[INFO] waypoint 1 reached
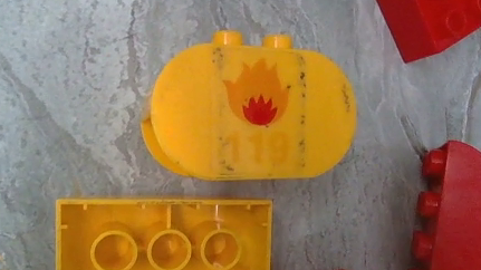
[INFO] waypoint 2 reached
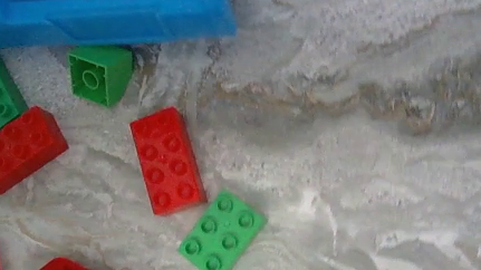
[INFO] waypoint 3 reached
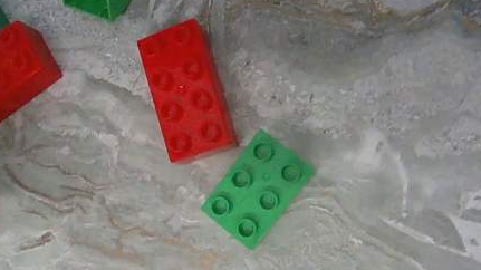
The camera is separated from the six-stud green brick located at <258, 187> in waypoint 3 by 8.0 inches.
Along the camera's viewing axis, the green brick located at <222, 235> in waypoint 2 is 10.3 inches out.
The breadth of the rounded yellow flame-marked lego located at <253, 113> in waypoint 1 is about 1.5 inches.
